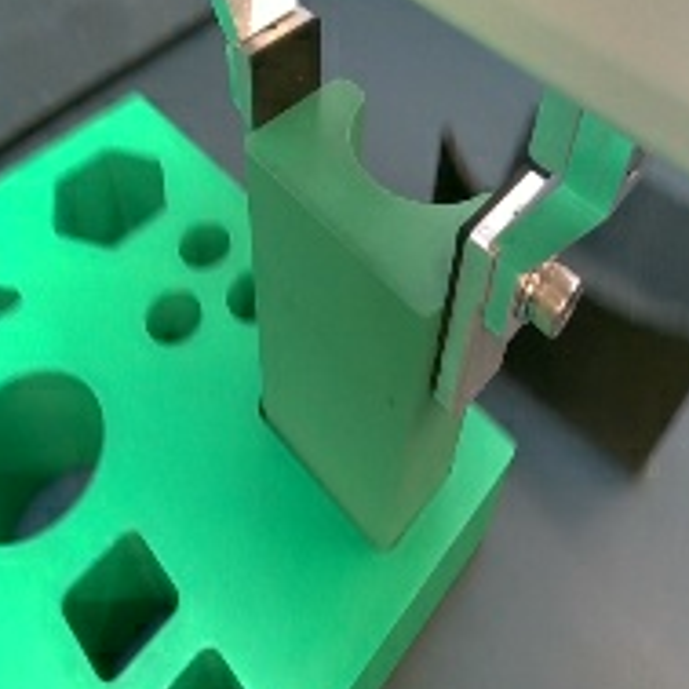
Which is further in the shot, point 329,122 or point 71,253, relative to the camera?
point 71,253

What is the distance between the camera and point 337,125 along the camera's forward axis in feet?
0.463

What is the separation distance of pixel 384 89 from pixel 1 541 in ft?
0.992

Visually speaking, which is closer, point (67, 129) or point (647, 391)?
point (647, 391)

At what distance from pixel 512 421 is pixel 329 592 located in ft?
0.417

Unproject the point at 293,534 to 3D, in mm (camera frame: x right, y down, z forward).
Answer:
(-16, 44, 176)

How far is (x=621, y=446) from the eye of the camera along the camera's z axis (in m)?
0.244

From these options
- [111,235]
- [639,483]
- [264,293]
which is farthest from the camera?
[111,235]

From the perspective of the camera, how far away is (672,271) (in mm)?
287

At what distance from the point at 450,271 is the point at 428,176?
24.3 cm

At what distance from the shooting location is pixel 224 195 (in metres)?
0.257

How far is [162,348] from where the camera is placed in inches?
8.33

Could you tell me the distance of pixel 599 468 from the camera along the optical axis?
0.250 meters

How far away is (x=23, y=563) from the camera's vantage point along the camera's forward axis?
0.166m

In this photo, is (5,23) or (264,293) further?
(5,23)

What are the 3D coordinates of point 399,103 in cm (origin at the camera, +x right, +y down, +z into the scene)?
(3.6, -11.8, 38.3)

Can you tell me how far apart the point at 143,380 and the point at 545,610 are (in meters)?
0.164

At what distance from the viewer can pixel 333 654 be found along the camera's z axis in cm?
15.8

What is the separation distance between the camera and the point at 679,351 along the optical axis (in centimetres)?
20.7

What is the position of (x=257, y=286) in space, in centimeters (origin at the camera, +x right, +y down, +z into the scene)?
(-2.4, -1.2, 15.9)

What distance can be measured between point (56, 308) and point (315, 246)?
13.8 centimetres

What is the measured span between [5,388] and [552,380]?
0.221 metres

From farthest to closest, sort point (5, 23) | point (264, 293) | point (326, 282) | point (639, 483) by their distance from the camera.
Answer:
point (5, 23), point (639, 483), point (264, 293), point (326, 282)
